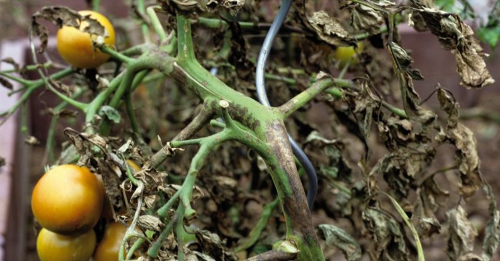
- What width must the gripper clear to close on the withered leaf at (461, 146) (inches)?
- That'd be about 1.2 in.
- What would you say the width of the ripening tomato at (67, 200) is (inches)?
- Approximately 2.0 in.
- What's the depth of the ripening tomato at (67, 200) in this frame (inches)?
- Around 26.0 in.
